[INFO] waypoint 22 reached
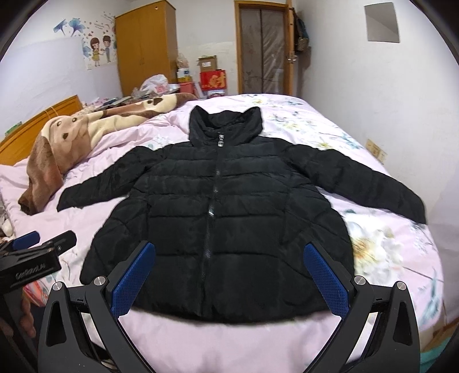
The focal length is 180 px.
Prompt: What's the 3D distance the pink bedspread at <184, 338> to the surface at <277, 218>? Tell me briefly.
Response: Around 26.3 cm.

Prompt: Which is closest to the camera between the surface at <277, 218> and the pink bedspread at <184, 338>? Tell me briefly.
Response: Should be the pink bedspread at <184, 338>.

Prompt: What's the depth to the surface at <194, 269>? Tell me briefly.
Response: Approximately 25.7 cm.

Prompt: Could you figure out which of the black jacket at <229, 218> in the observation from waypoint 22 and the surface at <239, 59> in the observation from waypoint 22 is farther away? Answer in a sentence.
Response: The surface at <239, 59> in the observation from waypoint 22, it's more distant.

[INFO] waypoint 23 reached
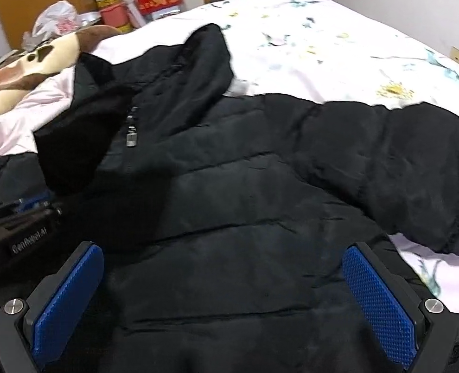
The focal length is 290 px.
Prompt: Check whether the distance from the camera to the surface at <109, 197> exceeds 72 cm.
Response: No

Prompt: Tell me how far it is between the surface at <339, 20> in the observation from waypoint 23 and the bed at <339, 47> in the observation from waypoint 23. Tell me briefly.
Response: Just about 15.9 cm.

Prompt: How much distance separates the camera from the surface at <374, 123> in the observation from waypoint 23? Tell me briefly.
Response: Close to 26.6 cm.

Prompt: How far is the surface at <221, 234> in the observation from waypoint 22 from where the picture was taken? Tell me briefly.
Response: Depth: 30.3 cm.

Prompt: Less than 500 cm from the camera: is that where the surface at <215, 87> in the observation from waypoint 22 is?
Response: Yes

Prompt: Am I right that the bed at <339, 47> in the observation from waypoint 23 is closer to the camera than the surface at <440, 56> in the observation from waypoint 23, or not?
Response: No

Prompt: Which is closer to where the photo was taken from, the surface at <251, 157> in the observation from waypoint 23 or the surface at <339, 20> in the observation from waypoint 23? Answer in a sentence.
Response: The surface at <251, 157> in the observation from waypoint 23 is nearer the lens.

